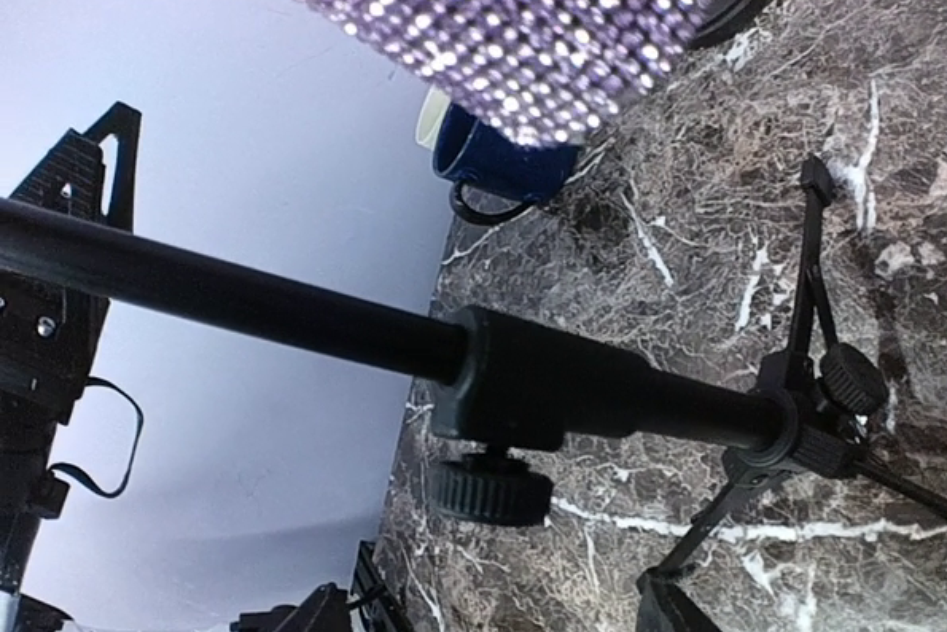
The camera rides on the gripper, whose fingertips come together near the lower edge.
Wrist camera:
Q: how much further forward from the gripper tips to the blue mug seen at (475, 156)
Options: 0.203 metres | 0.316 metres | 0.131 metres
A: 0.316 metres
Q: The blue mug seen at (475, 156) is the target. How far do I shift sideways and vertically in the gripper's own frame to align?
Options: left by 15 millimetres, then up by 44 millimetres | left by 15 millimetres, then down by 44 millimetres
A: left by 15 millimetres, then up by 44 millimetres
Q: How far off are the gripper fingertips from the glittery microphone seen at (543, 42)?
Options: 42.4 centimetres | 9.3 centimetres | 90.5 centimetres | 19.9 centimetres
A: 9.3 centimetres
